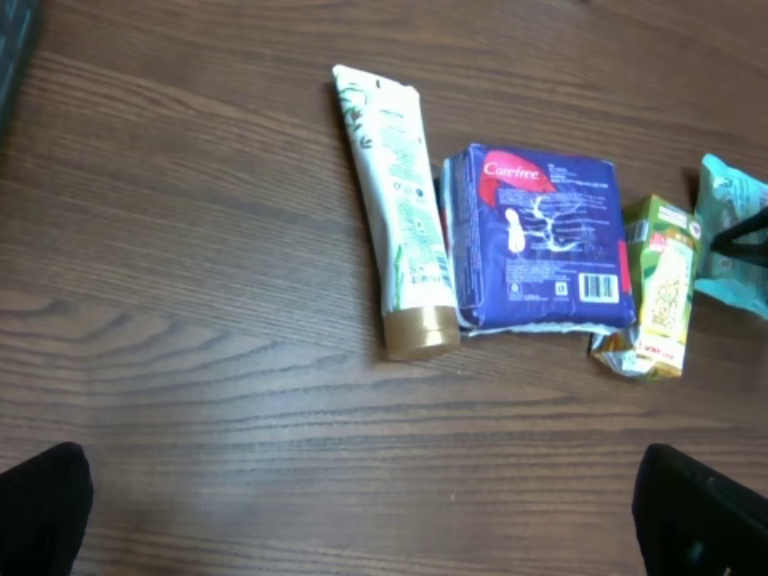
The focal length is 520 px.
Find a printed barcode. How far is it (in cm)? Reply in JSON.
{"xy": [599, 285], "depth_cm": 35.0}
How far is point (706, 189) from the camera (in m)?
0.441
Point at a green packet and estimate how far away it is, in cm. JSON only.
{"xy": [642, 351], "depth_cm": 37.0}
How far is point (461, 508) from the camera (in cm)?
34.6
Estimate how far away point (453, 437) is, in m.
0.356
